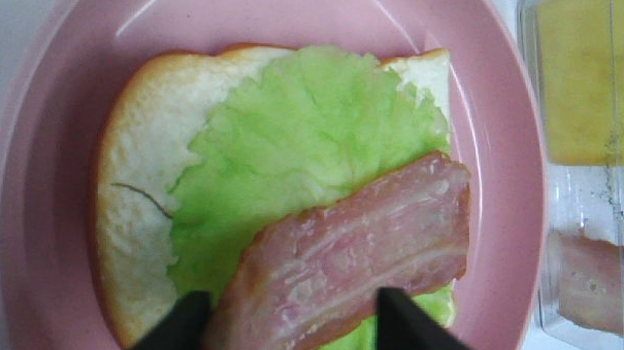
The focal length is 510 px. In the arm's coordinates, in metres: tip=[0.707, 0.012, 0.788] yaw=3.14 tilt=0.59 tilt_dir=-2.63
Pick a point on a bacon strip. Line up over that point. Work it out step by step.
Bacon strip: at (310, 272)
Going straight down, the gripper lands at: (267, 311)
Gap right in the picture ≈ 0.020 m
Gap up in the picture ≈ 0.006 m
Picture right, in the arm's axes = (cos(yaw), sin(yaw)) = (cos(3.14), sin(3.14)) = (-1.000, 0.002)
Picture up, in the arm's axes = (-sin(yaw), cos(yaw)) = (-0.002, -1.000)
Move = gap right * picture right + gap up * picture up = 0.020 * (-1.000, 0.002) + 0.006 * (-0.002, -1.000) = (-0.020, -0.006) m
Target = tip + move = (0.707, 0.012) + (-0.020, -0.006) = (0.687, 0.006) m
Distance to move = sqrt((-0.020)^2 + (-0.006)^2) = 0.021 m
Lined up to begin with (within 0.02 m)? 0.021 >= 0.02, so no
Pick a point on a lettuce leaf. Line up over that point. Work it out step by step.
Lettuce leaf: at (301, 135)
Going straight down, the gripper lands at: (267, 311)
Gap right in the picture ≈ 0.023 m
Gap up in the picture ≈ 0.046 m
Picture right, in the arm's axes = (cos(yaw), sin(yaw)) = (cos(3.14), sin(3.14)) = (-1.000, 0.002)
Picture up, in the arm's axes = (-sin(yaw), cos(yaw)) = (-0.002, -1.000)
Move = gap right * picture right + gap up * picture up = 0.023 * (-1.000, 0.002) + 0.046 * (-0.002, -1.000) = (-0.023, -0.046) m
Target = tip + move = (0.707, 0.012) + (-0.023, -0.046) = (0.684, -0.034) m
Distance to move = sqrt((-0.023)^2 + (-0.046)^2) = 0.051 m
Lined up to begin with (within 0.02 m)? 0.051 >= 0.02, so no
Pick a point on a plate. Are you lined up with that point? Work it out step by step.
Plate: at (121, 16)
Going straight down, the gripper lands at: (267, 311)
Gap right in the picture ≈ -0.027 m
Gap up in the picture ≈ 0.076 m
Picture right, in the arm's axes = (cos(yaw), sin(yaw)) = (cos(3.14), sin(3.14)) = (-1.000, 0.002)
Picture up, in the arm's axes = (-sin(yaw), cos(yaw)) = (-0.002, -1.000)
Move = gap right * picture right + gap up * picture up = -0.027 * (-1.000, 0.002) + 0.076 * (-0.002, -1.000) = (0.027, -0.076) m
Target = tip + move = (0.707, 0.012) + (0.027, -0.076) = (0.734, -0.064) m
Distance to move = sqrt(0.027^2 + (-0.076)^2) = 0.081 m
Lined up (within 0.02 m)? 0.081 >= 0.02, so no
